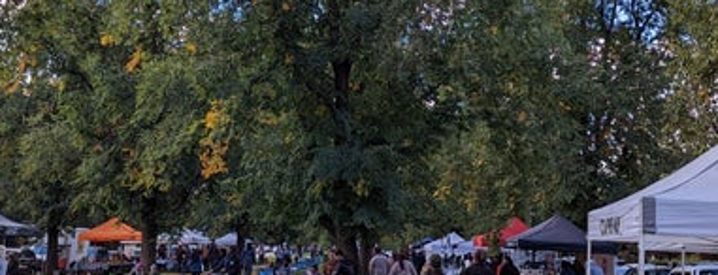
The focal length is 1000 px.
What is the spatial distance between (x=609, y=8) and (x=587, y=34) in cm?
114

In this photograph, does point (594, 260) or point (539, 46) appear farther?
point (594, 260)

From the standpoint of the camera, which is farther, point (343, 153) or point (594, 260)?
point (594, 260)

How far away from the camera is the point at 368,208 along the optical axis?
21828 mm

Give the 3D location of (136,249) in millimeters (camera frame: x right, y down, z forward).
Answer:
(-15032, 7574, 66766)

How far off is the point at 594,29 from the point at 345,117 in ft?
43.3

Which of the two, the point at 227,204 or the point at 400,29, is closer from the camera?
the point at 400,29

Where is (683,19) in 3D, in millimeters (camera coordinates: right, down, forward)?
(4854, -1763, 15428)

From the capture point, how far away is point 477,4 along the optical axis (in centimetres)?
2057

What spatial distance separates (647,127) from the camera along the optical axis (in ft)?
100

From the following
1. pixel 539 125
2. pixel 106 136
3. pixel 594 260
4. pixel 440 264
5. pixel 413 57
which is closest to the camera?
pixel 440 264

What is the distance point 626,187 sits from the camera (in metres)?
29.7

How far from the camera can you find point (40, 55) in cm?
3246

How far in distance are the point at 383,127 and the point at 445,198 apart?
13.7m

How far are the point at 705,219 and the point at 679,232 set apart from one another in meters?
0.28

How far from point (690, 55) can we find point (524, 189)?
15.2 meters

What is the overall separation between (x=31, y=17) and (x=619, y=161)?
2122cm

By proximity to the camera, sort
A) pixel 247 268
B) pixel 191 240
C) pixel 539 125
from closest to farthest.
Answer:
pixel 539 125 → pixel 247 268 → pixel 191 240

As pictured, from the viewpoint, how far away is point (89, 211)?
1611 inches

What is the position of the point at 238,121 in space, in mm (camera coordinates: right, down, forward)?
(-2617, -348, 21605)

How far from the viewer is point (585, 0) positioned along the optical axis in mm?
30824

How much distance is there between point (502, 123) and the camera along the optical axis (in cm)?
2271

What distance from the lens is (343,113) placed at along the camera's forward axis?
2173 cm
